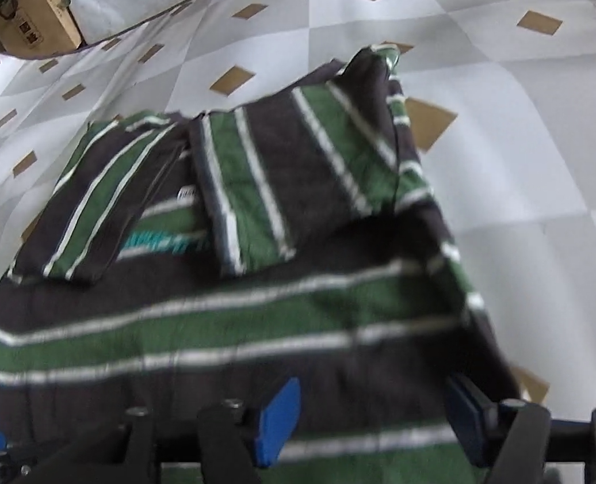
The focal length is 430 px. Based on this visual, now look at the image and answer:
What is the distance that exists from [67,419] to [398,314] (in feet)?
0.681

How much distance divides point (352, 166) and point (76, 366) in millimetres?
214

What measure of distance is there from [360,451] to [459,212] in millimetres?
137

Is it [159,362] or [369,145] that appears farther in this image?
[369,145]

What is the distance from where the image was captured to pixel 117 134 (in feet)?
1.214

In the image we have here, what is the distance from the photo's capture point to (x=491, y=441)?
83 mm

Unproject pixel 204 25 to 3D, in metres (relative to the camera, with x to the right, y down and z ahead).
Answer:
(-0.151, -0.324, 0.578)

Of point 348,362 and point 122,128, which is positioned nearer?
point 348,362

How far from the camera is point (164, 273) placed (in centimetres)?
25.8

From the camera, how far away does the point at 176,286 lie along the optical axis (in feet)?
0.818

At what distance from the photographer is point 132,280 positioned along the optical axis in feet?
0.867

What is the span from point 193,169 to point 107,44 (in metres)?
0.683

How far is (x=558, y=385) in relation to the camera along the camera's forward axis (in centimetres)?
15.5

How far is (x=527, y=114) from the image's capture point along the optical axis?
255mm

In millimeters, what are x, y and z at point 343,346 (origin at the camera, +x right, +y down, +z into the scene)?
(21, 49, 197)

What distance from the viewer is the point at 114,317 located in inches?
9.92

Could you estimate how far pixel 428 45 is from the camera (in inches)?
15.79

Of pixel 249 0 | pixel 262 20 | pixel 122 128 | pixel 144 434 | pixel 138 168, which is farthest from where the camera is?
pixel 249 0

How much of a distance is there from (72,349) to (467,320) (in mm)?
240

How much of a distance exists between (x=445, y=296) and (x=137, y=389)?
17.0 centimetres

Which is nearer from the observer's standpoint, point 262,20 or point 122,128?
point 122,128

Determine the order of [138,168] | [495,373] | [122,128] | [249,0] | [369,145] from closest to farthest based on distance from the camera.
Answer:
[495,373] < [369,145] < [138,168] < [122,128] < [249,0]

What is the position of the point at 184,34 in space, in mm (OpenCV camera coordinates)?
(-182, -316, 586)
